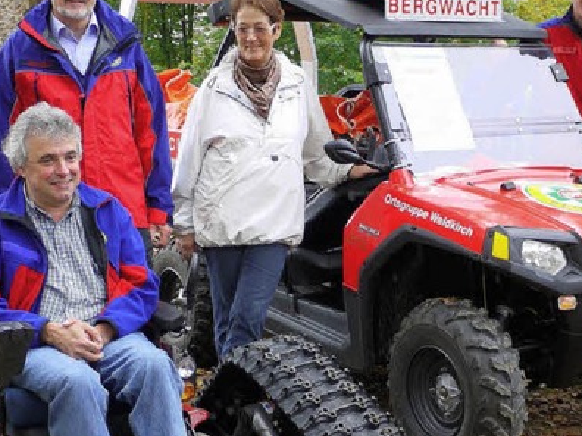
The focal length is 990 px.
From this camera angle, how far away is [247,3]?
412cm

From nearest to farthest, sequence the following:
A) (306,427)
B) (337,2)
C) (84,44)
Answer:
(306,427) → (84,44) → (337,2)

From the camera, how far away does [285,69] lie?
4397mm

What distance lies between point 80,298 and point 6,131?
3.51ft

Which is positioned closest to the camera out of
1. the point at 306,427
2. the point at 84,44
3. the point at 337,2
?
the point at 306,427

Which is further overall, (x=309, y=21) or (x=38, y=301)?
(x=309, y=21)

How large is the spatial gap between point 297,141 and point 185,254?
72 cm

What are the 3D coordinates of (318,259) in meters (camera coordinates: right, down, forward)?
(0.15, 0.22, 5.27)

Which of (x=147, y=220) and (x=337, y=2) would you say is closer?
(x=147, y=220)

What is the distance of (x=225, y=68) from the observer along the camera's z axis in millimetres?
4319

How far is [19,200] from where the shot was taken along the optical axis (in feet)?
10.9

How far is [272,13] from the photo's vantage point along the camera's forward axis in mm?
4146

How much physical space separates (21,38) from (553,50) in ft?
10.5

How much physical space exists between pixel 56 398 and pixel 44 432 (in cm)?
22

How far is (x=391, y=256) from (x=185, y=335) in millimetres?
1748

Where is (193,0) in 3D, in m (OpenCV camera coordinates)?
(-0.70, -1.56, 7.05)

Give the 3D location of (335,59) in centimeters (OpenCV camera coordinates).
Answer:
(42, -149, 924)

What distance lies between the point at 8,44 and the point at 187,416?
1762mm

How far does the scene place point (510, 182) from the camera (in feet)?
14.6

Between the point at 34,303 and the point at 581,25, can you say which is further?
the point at 581,25

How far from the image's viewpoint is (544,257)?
13.0 ft

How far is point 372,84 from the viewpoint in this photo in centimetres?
482

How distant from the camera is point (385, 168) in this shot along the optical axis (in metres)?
4.64
